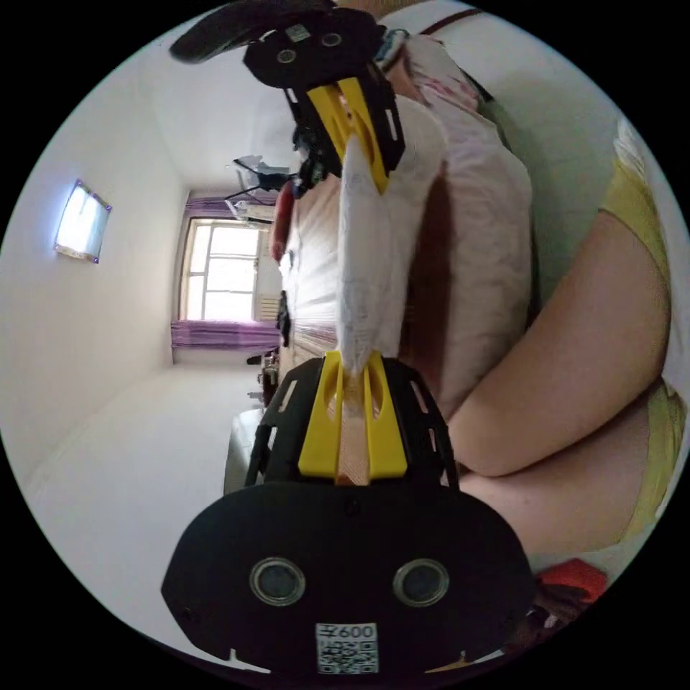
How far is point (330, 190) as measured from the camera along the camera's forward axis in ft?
2.594

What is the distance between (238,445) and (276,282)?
4.455 meters

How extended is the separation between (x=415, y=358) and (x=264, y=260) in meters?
5.928

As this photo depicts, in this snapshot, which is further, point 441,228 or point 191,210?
point 191,210

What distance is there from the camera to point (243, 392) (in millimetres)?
3823

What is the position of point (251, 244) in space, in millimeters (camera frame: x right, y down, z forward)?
(-2813, -3080, 4965)

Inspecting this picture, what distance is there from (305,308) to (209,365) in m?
5.209

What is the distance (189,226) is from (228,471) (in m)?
6.265

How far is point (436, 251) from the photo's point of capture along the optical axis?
1.045ft

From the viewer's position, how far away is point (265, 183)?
2.778 metres

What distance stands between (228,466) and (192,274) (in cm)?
550.9

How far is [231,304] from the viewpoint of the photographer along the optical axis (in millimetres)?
5152

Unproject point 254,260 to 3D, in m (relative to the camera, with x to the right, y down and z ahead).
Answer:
(-2.711, -2.589, 5.090)

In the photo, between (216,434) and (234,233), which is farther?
(234,233)

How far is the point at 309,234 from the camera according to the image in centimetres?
117.0

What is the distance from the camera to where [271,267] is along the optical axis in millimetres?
5159

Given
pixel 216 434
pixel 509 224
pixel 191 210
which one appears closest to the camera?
pixel 509 224

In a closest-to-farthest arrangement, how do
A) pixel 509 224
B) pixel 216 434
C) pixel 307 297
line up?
pixel 509 224
pixel 307 297
pixel 216 434

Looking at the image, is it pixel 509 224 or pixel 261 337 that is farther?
pixel 261 337

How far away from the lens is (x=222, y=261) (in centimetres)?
481.8

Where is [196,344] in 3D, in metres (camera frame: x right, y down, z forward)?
(-4.259, -0.192, 4.698)

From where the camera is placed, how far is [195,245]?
441.4 centimetres

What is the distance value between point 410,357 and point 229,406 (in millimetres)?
3724
